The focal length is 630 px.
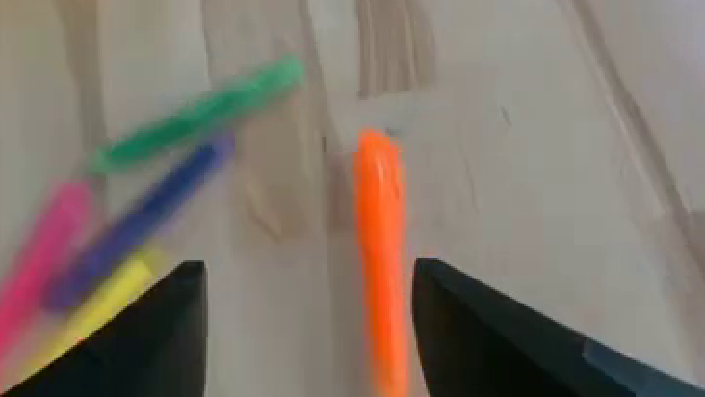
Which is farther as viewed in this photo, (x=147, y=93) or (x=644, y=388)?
(x=147, y=93)

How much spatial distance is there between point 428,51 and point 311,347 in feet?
0.387

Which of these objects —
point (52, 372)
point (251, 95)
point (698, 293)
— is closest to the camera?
point (52, 372)

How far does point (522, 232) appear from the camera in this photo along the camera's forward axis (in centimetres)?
21.7

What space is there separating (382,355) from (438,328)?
103 mm

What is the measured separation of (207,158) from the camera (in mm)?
224

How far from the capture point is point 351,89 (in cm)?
23.7

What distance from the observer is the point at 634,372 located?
0.243ft

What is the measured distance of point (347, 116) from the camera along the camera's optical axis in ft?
0.765

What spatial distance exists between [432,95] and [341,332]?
0.092m

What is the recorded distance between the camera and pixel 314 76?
9.42 inches

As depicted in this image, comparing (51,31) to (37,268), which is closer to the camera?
(37,268)

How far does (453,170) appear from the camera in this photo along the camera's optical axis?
0.225 metres

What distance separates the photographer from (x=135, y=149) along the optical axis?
227 mm

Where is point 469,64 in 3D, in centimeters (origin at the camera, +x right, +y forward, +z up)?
(4.2, 23.9, 5.0)

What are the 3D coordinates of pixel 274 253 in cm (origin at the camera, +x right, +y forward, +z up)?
(-2.7, 21.6, -1.9)

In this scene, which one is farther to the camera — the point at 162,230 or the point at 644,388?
the point at 162,230

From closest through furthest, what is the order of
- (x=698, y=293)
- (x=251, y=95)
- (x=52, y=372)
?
(x=52, y=372) < (x=698, y=293) < (x=251, y=95)

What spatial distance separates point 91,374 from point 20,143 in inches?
7.97

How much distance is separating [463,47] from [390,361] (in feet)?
0.390

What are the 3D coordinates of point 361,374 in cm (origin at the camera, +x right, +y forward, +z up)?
(0.2, 20.2, -5.6)

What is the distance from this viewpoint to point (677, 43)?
0.788ft
